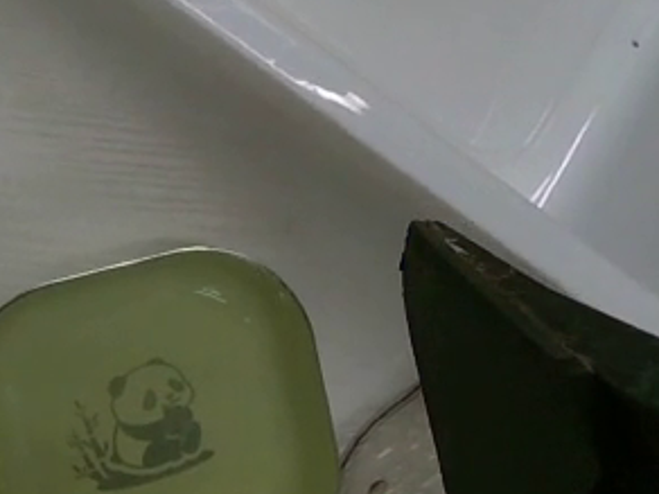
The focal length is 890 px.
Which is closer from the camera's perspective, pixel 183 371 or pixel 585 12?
pixel 183 371

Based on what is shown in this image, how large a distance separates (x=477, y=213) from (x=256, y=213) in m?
0.145

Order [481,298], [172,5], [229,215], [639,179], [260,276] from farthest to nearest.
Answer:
1. [639,179]
2. [229,215]
3. [260,276]
4. [172,5]
5. [481,298]

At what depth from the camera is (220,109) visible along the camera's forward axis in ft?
1.212

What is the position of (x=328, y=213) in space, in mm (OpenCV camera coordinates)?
(-1, -15, 393)

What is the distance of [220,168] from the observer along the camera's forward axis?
0.372 meters

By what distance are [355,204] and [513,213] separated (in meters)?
0.144

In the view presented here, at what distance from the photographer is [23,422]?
0.352 meters

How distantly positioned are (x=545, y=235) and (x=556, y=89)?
184mm

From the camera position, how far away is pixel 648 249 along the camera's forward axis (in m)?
0.390

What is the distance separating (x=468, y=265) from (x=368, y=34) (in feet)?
0.934

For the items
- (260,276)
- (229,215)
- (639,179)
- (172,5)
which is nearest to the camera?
(172,5)

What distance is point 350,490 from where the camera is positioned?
0.407 metres

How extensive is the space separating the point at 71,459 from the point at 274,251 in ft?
0.393

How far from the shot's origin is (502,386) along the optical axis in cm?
10.8

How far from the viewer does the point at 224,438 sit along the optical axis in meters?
0.384

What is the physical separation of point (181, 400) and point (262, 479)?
49 millimetres

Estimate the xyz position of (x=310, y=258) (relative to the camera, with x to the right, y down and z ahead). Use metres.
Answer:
(-0.009, 0.004, 0.392)

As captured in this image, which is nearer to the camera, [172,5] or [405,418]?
[172,5]

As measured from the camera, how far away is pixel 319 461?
1.228 feet

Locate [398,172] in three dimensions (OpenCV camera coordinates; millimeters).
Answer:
(18, -21, 249)

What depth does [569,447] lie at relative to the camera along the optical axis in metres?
0.091

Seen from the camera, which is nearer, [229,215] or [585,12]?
[229,215]
